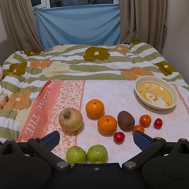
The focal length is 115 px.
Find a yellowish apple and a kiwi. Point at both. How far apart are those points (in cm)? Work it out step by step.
Yellowish apple: at (70, 119), depth ≈ 31.4 cm
Kiwi: at (126, 120), depth ≈ 33.2 cm
Offset across the image ≈ 16.1 cm
Depth offset = 33.2 - 31.4 = 1.8 cm
Total distance = √(offset across the image² + depth offset²) = √(16.1² + 1.8²) = 16.2 cm
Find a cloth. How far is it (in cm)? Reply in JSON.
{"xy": [114, 94], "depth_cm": 45.5}
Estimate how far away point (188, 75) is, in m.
0.899
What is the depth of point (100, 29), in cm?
133.3
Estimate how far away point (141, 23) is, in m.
1.017
